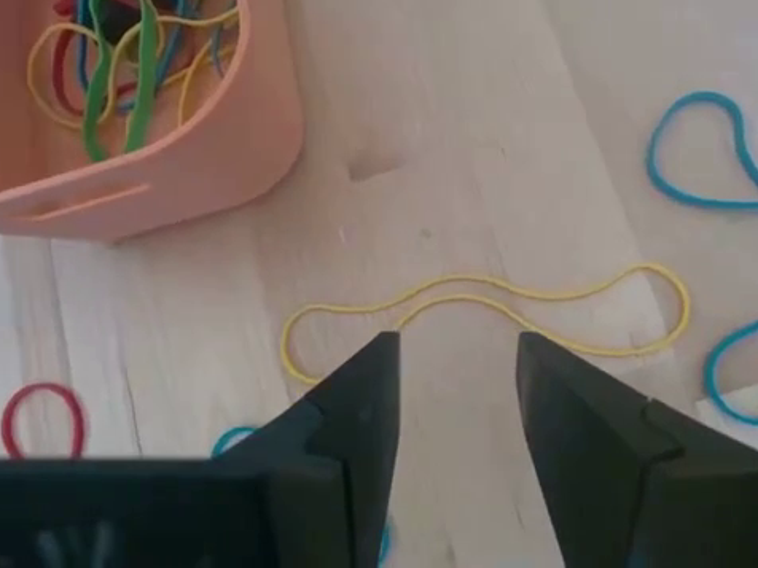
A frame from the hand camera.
[request] Left or right: where is the small shallow orange plastic bin at (x=23, y=167) relative to the jaws?
[reply] Left.
[request] Along the direction of approach, how far does the small shallow orange plastic bin at (x=23, y=167) lie ahead of the tips?
[reply] The small shallow orange plastic bin at (x=23, y=167): 12.1 centimetres.
[request] Along the gripper's own up/down axis, how far is the small shallow orange plastic bin at (x=23, y=167) from the gripper's pointing line?
[reply] Move 2.4 centimetres up.
